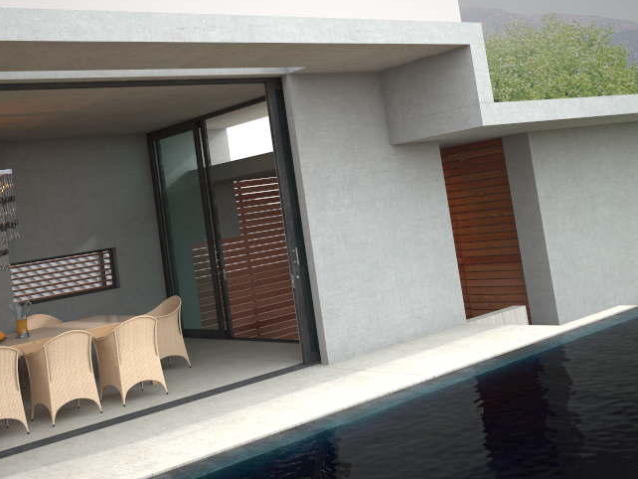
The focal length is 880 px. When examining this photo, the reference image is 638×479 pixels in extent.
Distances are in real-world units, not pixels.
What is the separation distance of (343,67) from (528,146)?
12.4ft

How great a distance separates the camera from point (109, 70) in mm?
8438

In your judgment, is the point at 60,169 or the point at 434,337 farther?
the point at 60,169

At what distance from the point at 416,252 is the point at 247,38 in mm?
4202

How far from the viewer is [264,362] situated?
1057 cm

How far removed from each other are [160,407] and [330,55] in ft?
12.8

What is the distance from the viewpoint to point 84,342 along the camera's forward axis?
29.5 feet

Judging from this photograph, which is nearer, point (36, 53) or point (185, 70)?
point (36, 53)

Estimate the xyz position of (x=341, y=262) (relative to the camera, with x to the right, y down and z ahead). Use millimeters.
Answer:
(256, 257, 10142)

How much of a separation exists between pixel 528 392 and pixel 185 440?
9.35ft

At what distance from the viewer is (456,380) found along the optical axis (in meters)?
8.29

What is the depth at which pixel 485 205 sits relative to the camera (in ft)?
44.5

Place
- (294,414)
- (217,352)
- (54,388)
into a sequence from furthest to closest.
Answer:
(217,352) → (54,388) → (294,414)

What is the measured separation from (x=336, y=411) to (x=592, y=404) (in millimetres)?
2171

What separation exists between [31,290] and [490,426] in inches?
329

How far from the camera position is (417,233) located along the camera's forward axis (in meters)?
10.9

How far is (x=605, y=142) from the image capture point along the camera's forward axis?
13.7 m

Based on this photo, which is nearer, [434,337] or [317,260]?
[317,260]

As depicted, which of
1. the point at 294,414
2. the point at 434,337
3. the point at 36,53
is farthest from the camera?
the point at 434,337

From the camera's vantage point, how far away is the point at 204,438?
7.50 meters

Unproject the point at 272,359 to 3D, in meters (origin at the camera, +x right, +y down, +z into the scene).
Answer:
(-0.55, 1.40, 10.69)

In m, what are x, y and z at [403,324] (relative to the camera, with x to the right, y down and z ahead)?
(1.01, 1.00, 10.69)

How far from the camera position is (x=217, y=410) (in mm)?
8483
